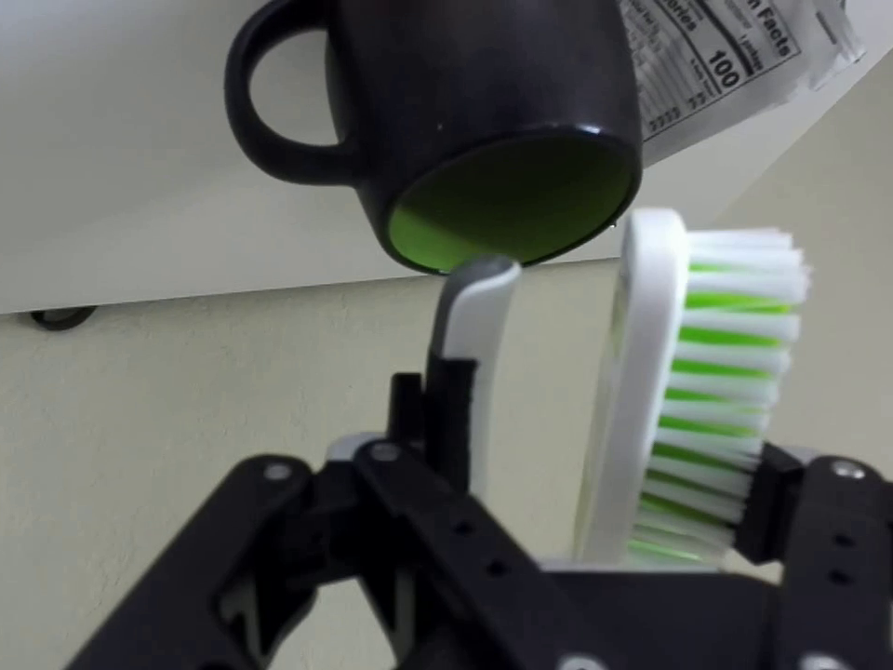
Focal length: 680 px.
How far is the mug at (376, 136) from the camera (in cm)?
21.1
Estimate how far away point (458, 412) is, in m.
0.14
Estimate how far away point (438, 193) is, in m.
0.23
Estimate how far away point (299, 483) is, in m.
0.11
